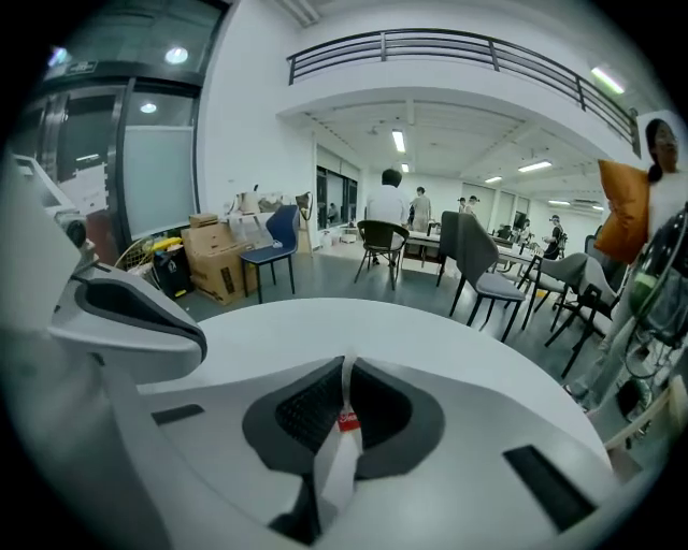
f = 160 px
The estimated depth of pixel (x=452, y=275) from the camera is 82.9 in.
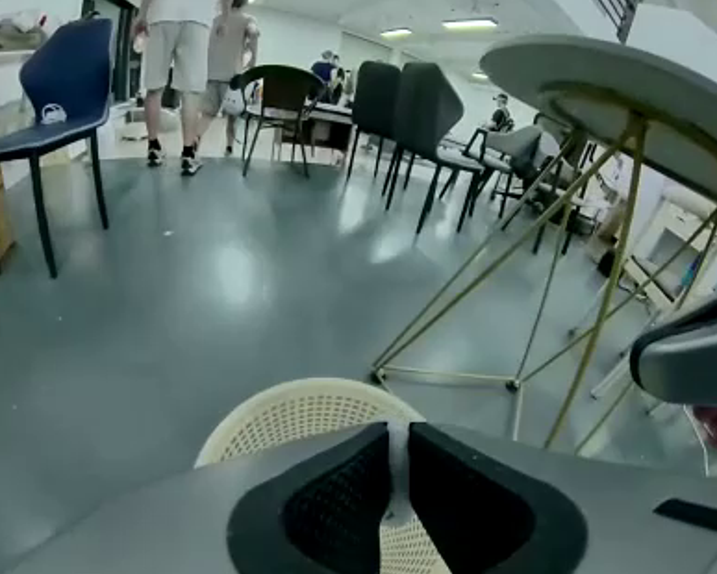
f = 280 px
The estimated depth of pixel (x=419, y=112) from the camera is 48.1 in.
